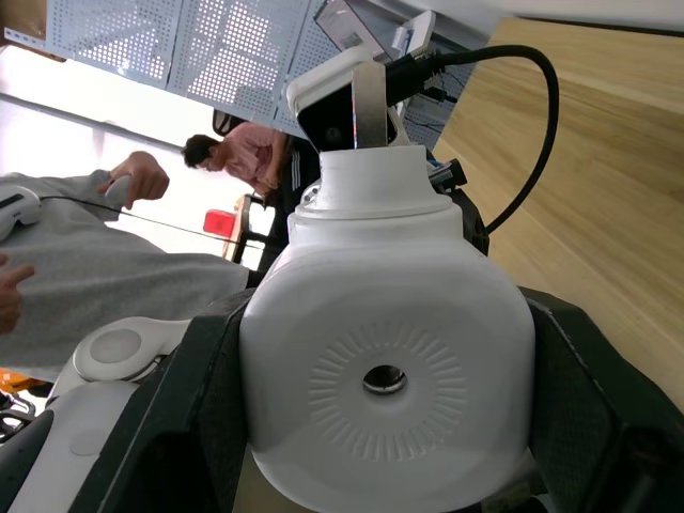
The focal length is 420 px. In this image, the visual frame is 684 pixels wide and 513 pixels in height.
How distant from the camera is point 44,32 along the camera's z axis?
1.307 meters

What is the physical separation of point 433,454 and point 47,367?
914mm

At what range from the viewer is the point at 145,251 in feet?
2.831

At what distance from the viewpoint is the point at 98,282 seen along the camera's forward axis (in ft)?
2.611

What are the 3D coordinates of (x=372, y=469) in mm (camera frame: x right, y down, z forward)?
(6, 42, 83)

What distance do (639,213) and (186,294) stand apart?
77.9cm

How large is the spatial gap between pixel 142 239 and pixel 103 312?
6.65 inches

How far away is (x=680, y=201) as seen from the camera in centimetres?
32.2

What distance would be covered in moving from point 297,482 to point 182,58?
1622 mm

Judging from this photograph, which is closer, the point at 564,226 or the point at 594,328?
the point at 594,328

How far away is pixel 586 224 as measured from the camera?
1.303 feet

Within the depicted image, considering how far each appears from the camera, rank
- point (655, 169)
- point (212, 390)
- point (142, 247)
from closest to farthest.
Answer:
point (212, 390)
point (655, 169)
point (142, 247)

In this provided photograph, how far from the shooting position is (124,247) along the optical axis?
0.850 metres

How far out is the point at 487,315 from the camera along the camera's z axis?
2.91 inches

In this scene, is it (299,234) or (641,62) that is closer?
(299,234)

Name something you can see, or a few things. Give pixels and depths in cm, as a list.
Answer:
- grey sleeve [97,180]: 90.9 cm
- heater [387,352]: 7.8 cm

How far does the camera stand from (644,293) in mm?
331

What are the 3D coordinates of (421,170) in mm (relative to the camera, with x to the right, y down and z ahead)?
(15, -17, 81)
